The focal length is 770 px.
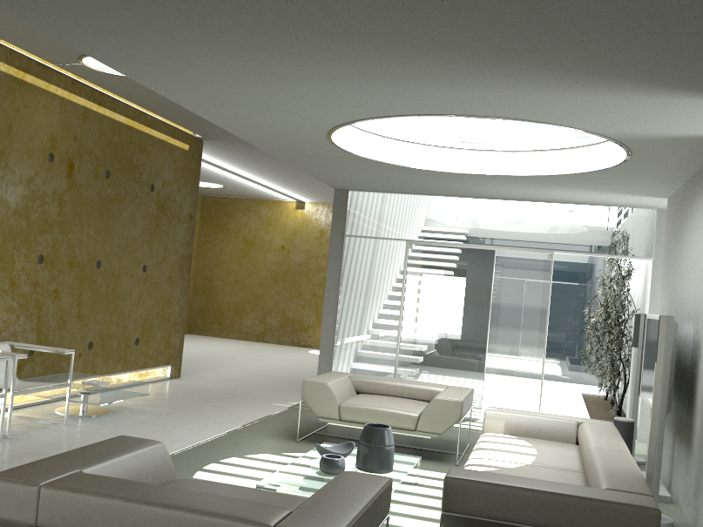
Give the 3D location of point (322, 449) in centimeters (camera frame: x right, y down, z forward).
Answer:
(-20, 132, 548)

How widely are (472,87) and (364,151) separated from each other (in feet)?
9.04

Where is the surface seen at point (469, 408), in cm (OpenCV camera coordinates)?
(114, 140, 746)

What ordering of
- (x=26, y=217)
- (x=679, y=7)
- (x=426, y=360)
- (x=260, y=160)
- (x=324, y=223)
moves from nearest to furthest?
(x=679, y=7) < (x=26, y=217) < (x=426, y=360) < (x=260, y=160) < (x=324, y=223)

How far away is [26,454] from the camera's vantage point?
571 cm

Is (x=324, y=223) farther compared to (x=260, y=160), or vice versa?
(x=324, y=223)

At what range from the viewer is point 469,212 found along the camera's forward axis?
9526 millimetres

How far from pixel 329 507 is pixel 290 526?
0.31 m

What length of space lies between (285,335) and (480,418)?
8780 millimetres

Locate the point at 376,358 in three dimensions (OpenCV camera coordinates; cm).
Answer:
(32, 120, 972)

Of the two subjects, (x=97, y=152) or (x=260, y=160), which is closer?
(x=97, y=152)

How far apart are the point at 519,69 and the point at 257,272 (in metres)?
14.1

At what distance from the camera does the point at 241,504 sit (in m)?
2.98

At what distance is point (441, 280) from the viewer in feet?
31.3

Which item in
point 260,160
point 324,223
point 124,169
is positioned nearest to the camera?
point 124,169

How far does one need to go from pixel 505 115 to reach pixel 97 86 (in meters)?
4.88

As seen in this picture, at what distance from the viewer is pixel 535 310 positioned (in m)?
9.23

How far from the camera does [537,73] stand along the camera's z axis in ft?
13.7

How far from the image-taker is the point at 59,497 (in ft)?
9.85

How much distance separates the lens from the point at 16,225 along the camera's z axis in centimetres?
713

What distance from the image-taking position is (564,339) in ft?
49.4

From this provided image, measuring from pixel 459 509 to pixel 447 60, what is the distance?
230cm
